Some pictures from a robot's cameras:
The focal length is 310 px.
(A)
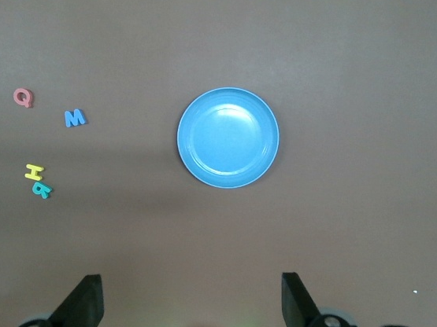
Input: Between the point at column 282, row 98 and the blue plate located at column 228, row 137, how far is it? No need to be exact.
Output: Approx. 13 centimetres
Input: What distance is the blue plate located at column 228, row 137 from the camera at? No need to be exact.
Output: Approx. 61 centimetres
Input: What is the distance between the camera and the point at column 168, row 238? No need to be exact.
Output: Approx. 65 centimetres
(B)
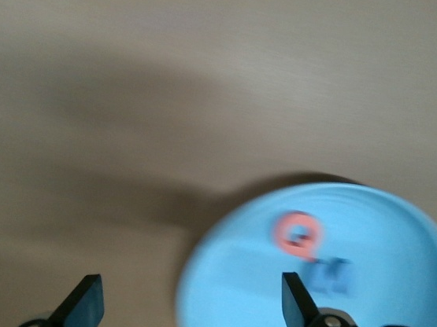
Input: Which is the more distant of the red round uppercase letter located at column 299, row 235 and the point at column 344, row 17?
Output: The red round uppercase letter located at column 299, row 235
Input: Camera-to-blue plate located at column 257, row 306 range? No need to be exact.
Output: Approx. 23 centimetres
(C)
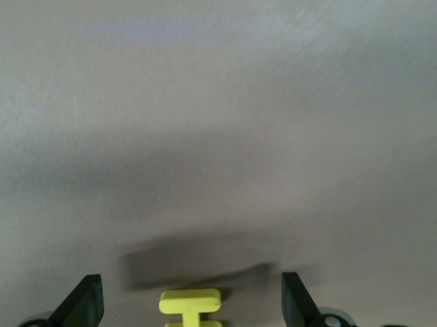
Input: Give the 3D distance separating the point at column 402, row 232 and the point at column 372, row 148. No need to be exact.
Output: Approx. 5 centimetres
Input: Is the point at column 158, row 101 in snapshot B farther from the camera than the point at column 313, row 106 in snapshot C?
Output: Yes
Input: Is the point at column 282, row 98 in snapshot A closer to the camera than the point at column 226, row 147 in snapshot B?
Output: No
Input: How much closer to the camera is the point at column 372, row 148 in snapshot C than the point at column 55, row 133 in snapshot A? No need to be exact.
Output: 46 centimetres
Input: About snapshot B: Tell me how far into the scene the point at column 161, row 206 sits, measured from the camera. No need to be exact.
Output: Approx. 22 centimetres
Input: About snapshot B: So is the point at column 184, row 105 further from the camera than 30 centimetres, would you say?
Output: No
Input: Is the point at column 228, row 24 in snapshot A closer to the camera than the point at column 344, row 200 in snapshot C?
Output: No
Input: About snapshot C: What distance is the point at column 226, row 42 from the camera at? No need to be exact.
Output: Approx. 14 centimetres
